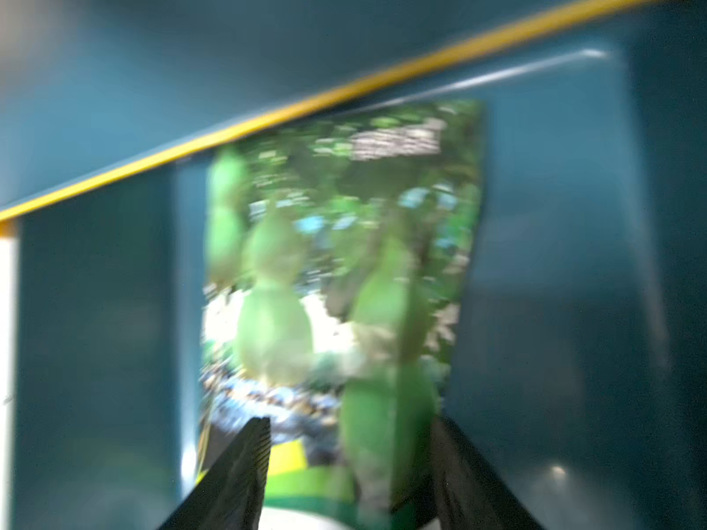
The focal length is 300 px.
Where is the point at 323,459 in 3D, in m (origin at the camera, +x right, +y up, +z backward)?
(-0.011, -0.063, -0.103)

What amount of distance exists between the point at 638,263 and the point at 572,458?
61mm

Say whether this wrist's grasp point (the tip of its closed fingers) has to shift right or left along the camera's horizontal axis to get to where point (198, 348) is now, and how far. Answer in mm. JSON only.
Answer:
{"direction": "left", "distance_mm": 69}

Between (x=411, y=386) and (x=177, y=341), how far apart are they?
0.105m

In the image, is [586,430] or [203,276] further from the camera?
[203,276]

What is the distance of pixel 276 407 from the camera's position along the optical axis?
109mm

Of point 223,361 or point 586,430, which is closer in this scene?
point 586,430

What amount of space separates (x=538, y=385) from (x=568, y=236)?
1.86 inches

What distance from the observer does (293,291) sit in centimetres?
11.1

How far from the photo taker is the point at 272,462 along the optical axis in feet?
0.354

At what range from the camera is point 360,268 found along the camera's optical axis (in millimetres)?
104

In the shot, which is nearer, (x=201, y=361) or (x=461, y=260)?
(x=461, y=260)

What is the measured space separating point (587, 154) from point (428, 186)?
0.053 m

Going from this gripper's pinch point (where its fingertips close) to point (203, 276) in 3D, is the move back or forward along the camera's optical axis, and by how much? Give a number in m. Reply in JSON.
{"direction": "forward", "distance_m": 0.041}

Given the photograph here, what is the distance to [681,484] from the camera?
89mm

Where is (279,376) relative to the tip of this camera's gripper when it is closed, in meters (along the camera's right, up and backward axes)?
(-0.025, 0.012, -0.014)

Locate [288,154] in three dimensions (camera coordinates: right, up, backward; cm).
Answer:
(-2.6, 4.1, -11.8)

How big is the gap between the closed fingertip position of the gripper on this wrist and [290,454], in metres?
0.026

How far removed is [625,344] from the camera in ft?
0.313

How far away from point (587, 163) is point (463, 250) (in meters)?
0.048

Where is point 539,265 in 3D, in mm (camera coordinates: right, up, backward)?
(63, 0, -104)

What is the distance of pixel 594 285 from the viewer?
9.9cm

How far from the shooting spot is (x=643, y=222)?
0.318 feet

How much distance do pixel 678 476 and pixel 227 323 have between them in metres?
0.154

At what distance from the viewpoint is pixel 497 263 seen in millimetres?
106
